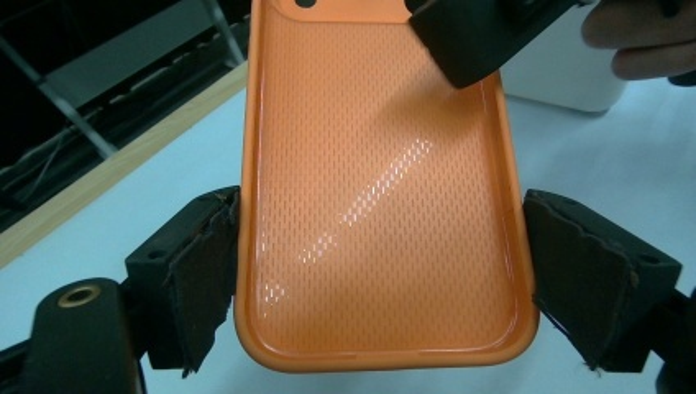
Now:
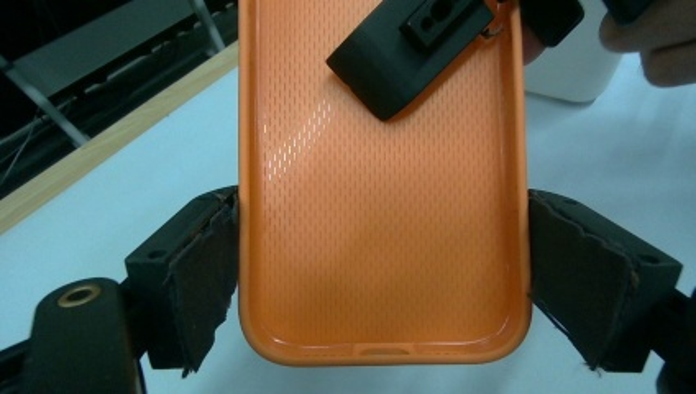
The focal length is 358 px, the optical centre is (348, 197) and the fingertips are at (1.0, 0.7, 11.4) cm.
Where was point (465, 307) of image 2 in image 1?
[470, 311]
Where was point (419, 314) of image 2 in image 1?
[424, 319]
